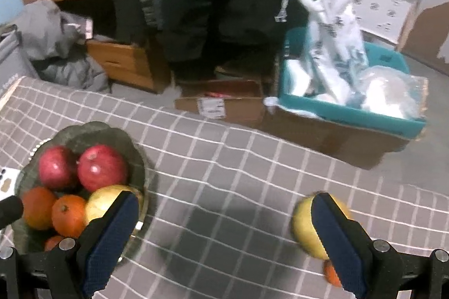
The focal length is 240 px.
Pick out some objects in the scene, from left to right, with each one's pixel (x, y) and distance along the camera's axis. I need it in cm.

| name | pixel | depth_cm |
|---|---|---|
| orange fruit | [38, 202] | 24.6 |
| orange fruit | [53, 241] | 22.0 |
| red pomegranate | [57, 166] | 27.3 |
| orange fruit | [68, 213] | 24.0 |
| dark green bowl | [78, 138] | 34.7 |
| red pomegranate | [99, 166] | 27.3 |
| yellow fruit | [101, 200] | 23.3 |
| wooden drawer | [146, 67] | 81.2 |
| brown cardboard box | [240, 102] | 70.2 |
| teal plastic bin | [296, 38] | 56.4 |
| yellow fruit | [304, 231] | 24.0 |
| orange fruit | [330, 275] | 22.5 |
| brown cardboard box | [364, 148] | 50.3 |
| white plastic bag | [389, 92] | 43.2 |

